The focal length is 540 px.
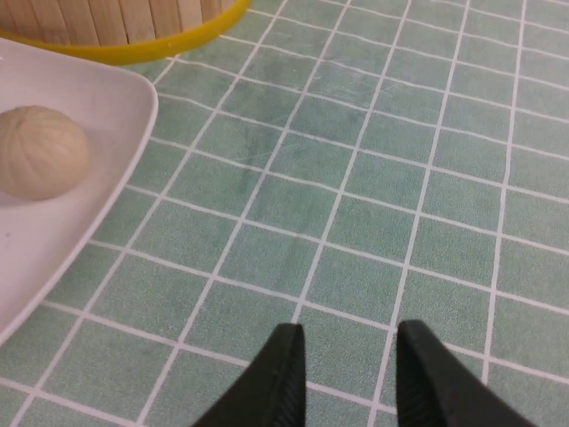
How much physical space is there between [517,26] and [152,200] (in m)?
0.333

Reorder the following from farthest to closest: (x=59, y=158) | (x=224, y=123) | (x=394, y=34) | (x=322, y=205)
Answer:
(x=394, y=34) → (x=224, y=123) → (x=322, y=205) → (x=59, y=158)

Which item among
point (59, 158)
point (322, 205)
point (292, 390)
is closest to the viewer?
point (292, 390)

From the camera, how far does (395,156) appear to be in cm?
34.3

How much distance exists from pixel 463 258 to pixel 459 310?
34 mm

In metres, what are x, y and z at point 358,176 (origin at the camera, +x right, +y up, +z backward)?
(0.046, 0.023, -0.332)

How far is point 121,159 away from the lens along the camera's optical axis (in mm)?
318

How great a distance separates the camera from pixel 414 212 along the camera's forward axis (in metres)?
0.315

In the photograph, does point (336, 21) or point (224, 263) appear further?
point (336, 21)

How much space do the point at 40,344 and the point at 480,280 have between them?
224mm

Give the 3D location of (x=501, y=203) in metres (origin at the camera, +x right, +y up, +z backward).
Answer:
(0.133, 0.006, -0.322)

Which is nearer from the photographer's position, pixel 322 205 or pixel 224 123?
pixel 322 205

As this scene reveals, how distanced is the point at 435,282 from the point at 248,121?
0.162 metres

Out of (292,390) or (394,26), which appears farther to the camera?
(394,26)

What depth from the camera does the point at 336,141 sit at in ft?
1.152

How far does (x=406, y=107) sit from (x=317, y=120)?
0.065m

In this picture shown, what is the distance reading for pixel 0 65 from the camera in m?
0.365

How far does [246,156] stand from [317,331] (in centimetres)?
12.6

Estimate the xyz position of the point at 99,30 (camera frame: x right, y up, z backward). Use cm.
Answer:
(-12.1, 12.1, -37.0)

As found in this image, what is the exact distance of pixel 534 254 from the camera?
0.299 m

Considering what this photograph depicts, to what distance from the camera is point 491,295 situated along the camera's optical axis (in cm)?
28.1

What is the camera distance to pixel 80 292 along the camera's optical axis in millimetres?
277

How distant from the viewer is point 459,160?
1.127 feet
